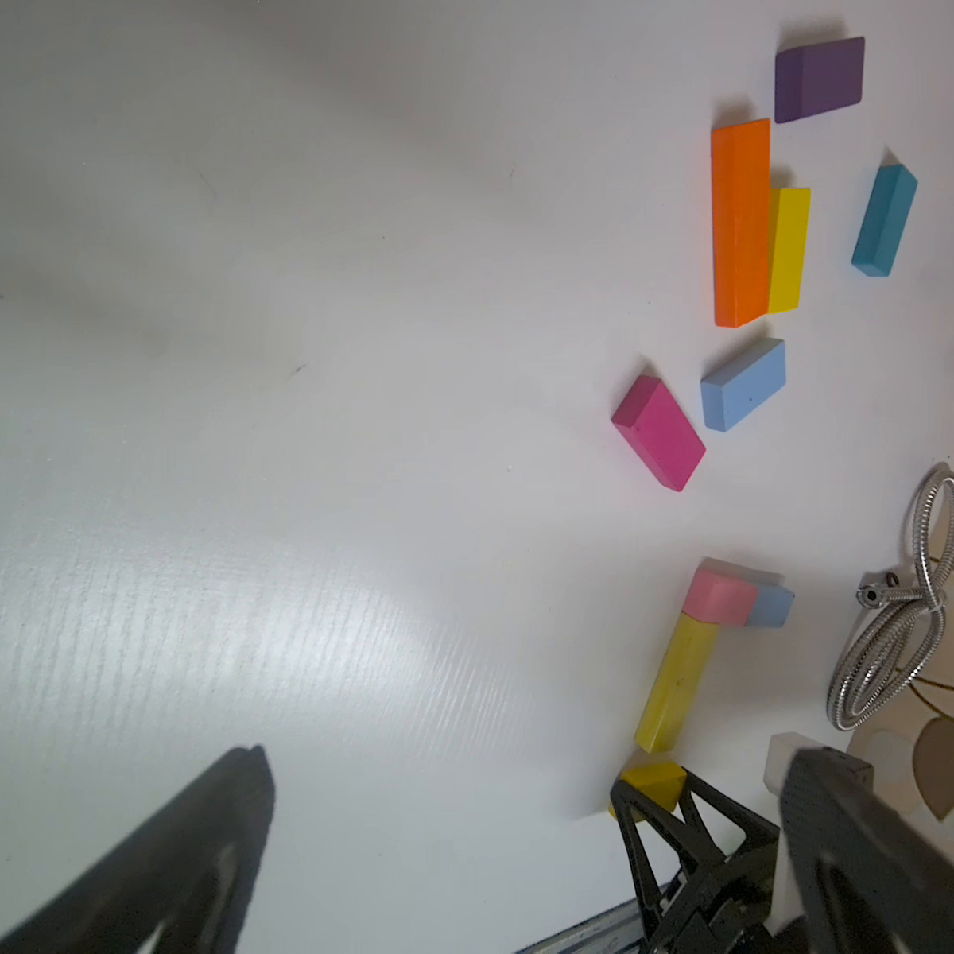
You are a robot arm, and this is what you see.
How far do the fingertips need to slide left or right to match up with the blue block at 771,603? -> 179 millimetres to the right
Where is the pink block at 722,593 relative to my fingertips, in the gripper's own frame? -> 126 millimetres to the right, 133 millimetres down, 215 millimetres forward
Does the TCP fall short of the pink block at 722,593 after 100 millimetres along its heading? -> yes
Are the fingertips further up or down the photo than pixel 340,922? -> up
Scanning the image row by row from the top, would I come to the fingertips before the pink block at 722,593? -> no
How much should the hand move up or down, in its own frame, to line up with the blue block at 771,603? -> 168 millimetres down
